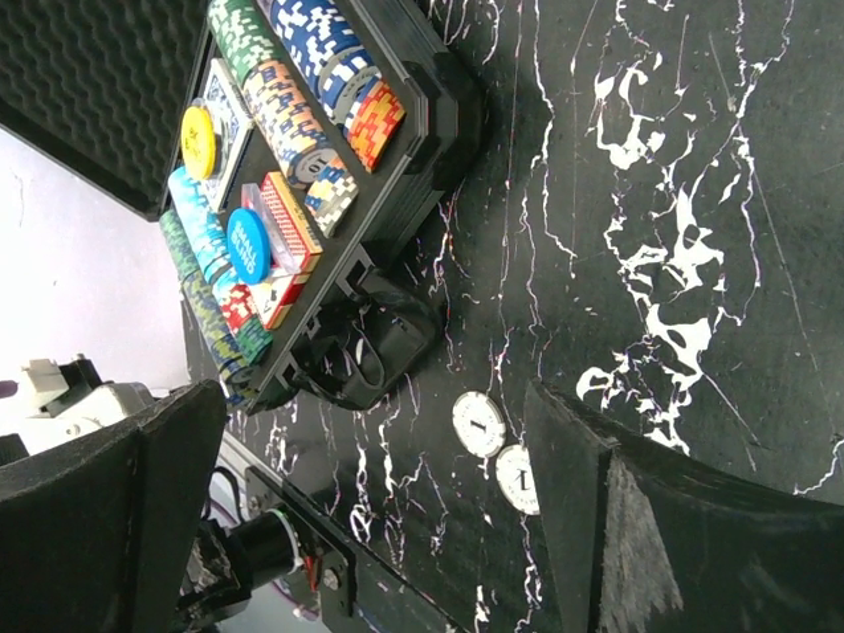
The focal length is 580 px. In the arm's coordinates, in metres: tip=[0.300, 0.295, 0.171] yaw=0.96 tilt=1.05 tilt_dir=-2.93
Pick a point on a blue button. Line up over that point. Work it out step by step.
Blue button: pixel (249, 244)
Going straight down, the gripper lands at: (666, 309)
Error right in the image ≈ -0.229 m
Error up in the image ≈ 0.015 m
Image right, in the arm's axes = (cos(yaw), sin(yaw)) = (cos(0.96), sin(0.96)) = (0.574, 0.819)
Image up, in the arm's axes = (-sin(yaw), cos(yaw)) = (-0.819, 0.574)
Move = error right × image right + error up × image up = -0.229 × (0.574, 0.819) + 0.015 × (-0.819, 0.574) = (-0.144, -0.179) m
Target = tip + move = (0.300, 0.295) + (-0.144, -0.179) = (0.156, 0.116) m
Distance to move = √((-0.144)² + (-0.179)²) = 0.230 m
Lined up to begin with (within 0.02 m)? 0.230 ≥ 0.02, so no
